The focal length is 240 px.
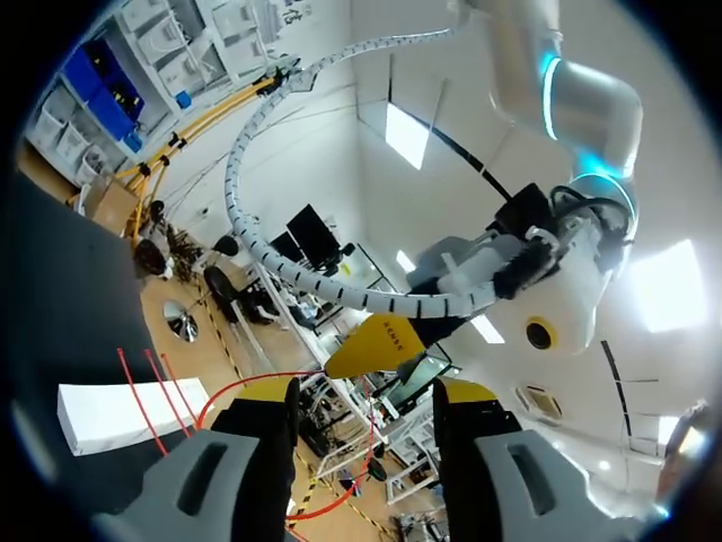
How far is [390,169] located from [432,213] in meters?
0.832

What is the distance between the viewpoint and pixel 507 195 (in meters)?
1.592

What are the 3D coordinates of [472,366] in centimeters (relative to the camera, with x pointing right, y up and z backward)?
(220.5, -188.6, -439.0)

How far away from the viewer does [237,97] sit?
1.051m

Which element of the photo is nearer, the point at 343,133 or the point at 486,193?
the point at 486,193

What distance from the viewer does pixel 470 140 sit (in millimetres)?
1522

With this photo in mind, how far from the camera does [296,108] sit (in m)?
1.968

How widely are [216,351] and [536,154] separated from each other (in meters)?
2.835

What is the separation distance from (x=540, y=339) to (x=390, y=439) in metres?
4.964

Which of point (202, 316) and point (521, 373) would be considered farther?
point (521, 373)

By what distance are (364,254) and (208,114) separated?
5429 mm

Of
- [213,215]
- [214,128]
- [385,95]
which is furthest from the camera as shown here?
[213,215]

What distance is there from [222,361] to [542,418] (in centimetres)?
509.4

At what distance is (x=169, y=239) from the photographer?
176.3cm

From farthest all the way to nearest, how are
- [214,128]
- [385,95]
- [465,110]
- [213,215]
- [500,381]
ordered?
[500,381], [213,215], [385,95], [214,128], [465,110]

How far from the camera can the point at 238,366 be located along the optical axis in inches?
72.41

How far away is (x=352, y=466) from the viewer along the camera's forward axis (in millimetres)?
2157

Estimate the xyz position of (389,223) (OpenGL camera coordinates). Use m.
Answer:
(0.425, 0.992, -4.344)

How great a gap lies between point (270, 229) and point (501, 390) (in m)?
5.336

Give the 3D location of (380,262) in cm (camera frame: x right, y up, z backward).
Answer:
(37.5, 37.6, -646.7)

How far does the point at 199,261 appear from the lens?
2026 mm

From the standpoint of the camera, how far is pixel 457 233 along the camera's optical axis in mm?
2624

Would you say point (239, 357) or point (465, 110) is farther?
point (239, 357)
